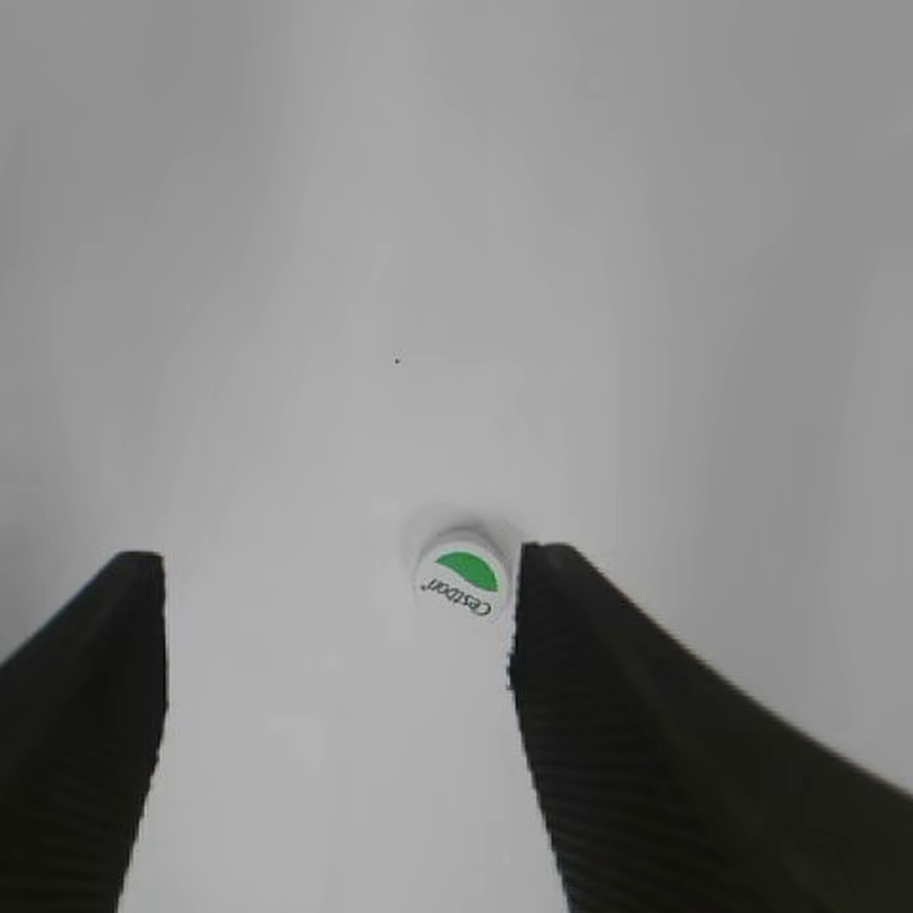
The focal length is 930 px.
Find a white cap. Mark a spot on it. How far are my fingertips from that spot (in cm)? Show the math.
Where the fingertips would meet: pixel (342, 617), depth ≈ 12.1 cm
White cap: pixel (463, 575), depth ≈ 30.5 cm
Forward = object depth - fingertip depth = 30.5 - 12.1 = 18.4 cm
Right of the fingertips ≈ 3.8 cm
Down from the fingertips ≈ 2.5 cm
Distance = √(forward² + right² + down²) = √(18.4² + 3.8² + 2.5²) = 19.0 cm
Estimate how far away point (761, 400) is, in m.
0.29
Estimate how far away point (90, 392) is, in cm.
32.7
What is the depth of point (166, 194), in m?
0.31
